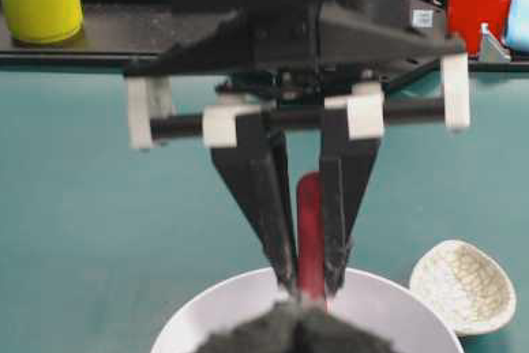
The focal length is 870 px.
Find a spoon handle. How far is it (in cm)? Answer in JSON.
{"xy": [312, 225], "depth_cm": 32.3}
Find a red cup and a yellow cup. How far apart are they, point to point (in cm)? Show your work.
Red cup: at (480, 7), depth ~ 72.8 cm
Yellow cup: at (38, 2), depth ~ 73.1 cm
Gap in the image plane ~ 37.2 cm
Depth gap = 73.1 - 72.8 = 0.3 cm
Total distance = sqrt(gap in the image plane**2 + depth gap**2) = sqrt(37.2**2 + 0.3**2) = 37.2 cm
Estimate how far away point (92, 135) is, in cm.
62.8
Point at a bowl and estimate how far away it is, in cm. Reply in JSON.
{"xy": [412, 331], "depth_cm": 43.3}
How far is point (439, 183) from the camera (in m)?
0.581
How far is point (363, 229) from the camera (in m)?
0.547
